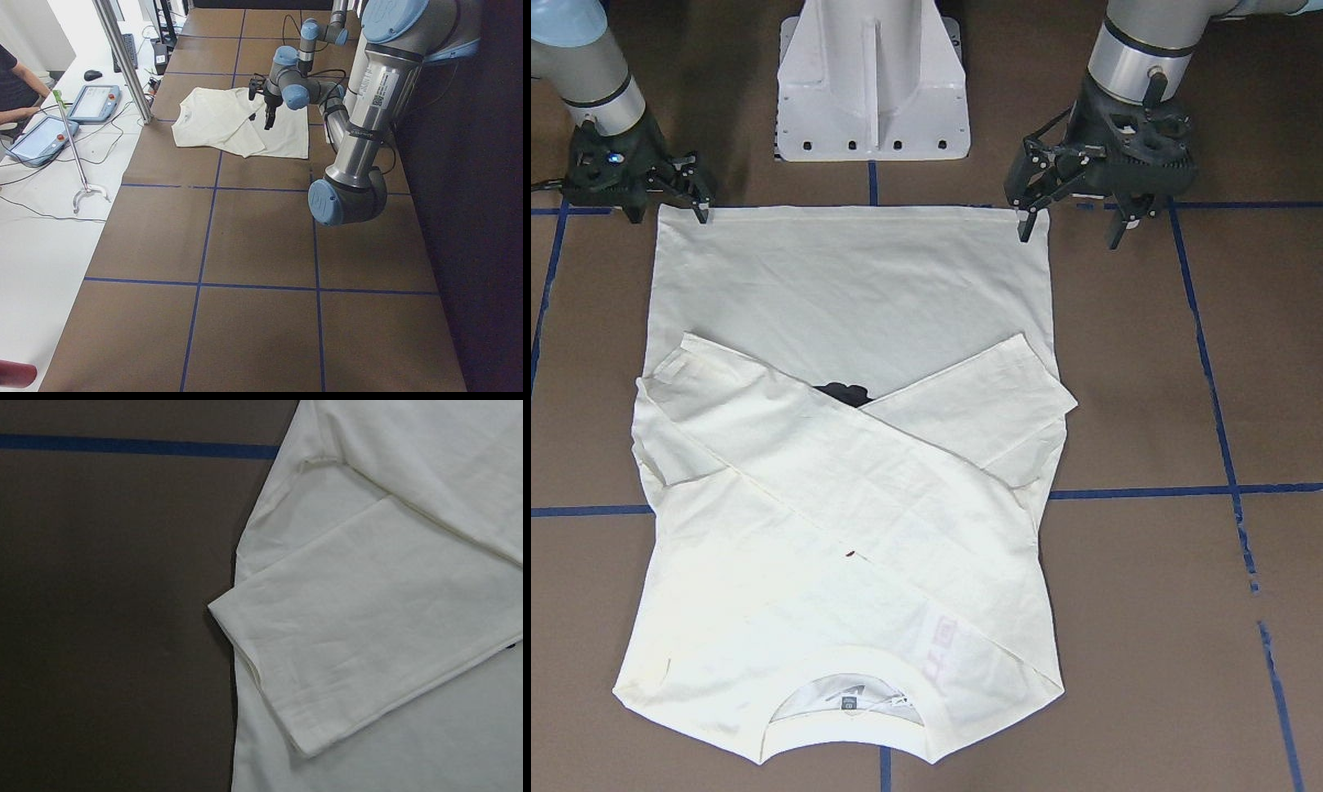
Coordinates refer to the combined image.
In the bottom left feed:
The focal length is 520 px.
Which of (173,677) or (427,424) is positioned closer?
(173,677)

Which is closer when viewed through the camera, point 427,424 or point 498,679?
point 498,679

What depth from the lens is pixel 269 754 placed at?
1.061ft

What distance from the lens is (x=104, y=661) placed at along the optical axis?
326 mm

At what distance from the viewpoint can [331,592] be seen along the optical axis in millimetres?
340

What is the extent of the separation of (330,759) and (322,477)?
0.183 meters

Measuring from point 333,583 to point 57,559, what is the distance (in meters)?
0.175

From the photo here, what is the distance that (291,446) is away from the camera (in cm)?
35.4

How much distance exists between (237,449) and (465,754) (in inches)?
9.78

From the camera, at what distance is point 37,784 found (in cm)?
31.3

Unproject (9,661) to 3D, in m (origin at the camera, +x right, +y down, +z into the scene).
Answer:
(-0.150, 0.039, 0.322)

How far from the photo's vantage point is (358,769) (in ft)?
1.060

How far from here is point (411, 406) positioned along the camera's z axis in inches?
14.37

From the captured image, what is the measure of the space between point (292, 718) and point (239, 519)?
13.2cm

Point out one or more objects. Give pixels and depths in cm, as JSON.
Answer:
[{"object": "sleeve cuff", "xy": [269, 661], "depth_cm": 33.2}]

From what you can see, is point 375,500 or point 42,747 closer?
point 42,747

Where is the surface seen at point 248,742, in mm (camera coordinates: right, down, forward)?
(-8, 89, 324)

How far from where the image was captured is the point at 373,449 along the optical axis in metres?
0.357
